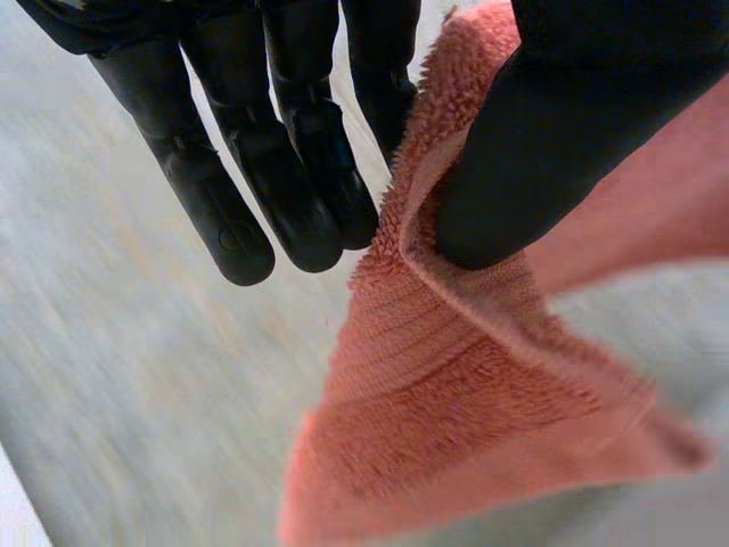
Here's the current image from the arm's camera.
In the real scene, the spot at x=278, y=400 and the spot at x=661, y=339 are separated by 51.3 cm, point to point.
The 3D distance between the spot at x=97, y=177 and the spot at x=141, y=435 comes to 31.4 cm.
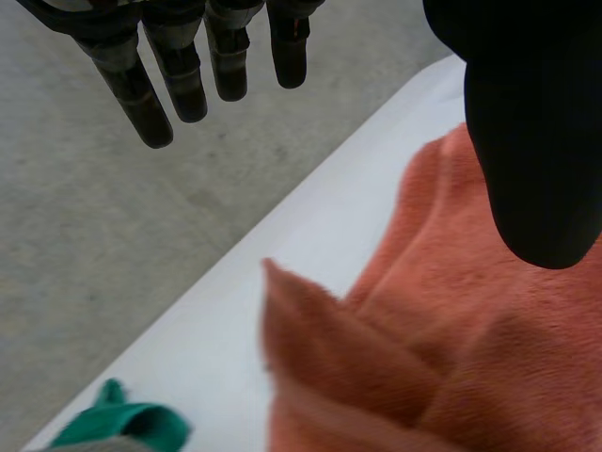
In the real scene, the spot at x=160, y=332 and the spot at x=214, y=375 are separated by 24.5 cm, point to point.
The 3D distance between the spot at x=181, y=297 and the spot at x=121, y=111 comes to 32.7 cm.
